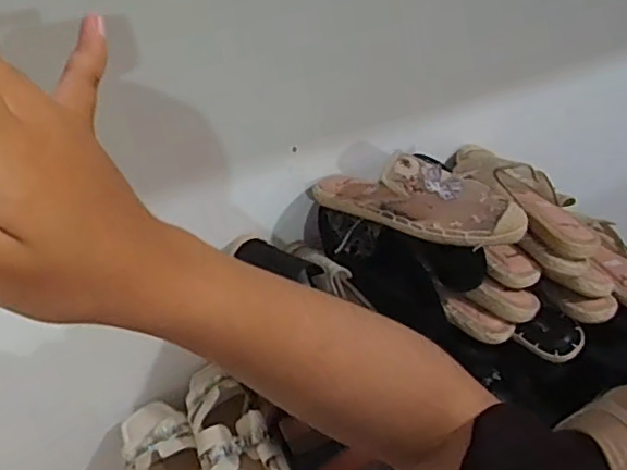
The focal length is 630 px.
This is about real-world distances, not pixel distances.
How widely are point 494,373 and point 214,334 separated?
23.11 inches

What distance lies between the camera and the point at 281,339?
0.283m

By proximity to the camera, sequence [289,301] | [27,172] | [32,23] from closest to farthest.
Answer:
[27,172], [289,301], [32,23]

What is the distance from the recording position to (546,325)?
760mm

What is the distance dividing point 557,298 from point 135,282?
64.4cm

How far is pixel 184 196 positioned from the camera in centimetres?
78.2

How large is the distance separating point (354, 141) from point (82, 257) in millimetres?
668

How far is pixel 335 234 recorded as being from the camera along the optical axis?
810 millimetres

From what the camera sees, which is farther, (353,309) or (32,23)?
(32,23)

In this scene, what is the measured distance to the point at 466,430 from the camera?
1.093 feet

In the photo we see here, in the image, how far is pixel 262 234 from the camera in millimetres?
856

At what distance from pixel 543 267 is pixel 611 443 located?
0.213 m

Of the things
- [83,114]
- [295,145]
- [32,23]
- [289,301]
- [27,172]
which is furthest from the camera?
[295,145]

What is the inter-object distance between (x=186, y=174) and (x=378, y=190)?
0.237 metres

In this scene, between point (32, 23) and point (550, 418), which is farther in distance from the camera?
point (550, 418)

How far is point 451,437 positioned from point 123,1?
548mm

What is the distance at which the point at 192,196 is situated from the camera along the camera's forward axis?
789 millimetres

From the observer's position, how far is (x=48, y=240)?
8.41 inches

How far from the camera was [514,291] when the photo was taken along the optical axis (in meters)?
0.735

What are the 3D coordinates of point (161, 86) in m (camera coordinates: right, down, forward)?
(-0.172, -0.169, 0.711)

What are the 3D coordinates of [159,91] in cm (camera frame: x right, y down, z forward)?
(-17.5, -16.4, 71.5)

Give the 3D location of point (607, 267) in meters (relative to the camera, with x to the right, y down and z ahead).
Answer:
(0.404, 0.044, 0.840)
